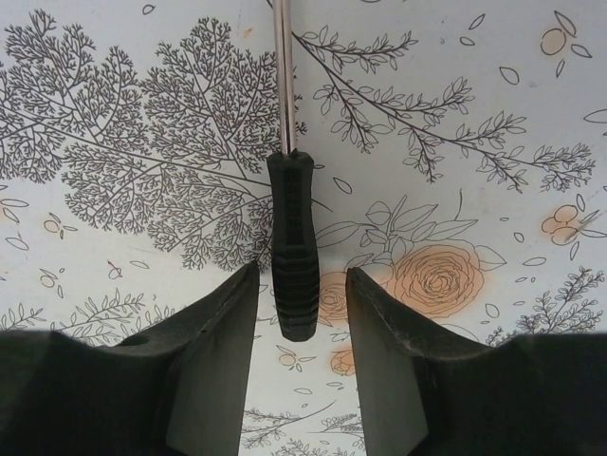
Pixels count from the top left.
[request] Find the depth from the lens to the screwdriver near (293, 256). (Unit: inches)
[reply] 5.1 in.
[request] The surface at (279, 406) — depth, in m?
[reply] 0.193 m.
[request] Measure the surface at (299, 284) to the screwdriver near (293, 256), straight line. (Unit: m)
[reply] 0.011 m.
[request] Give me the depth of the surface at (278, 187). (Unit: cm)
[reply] 12.3 cm.
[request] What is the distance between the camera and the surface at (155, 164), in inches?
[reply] 5.2 in.
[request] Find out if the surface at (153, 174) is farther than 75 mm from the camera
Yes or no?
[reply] Yes.
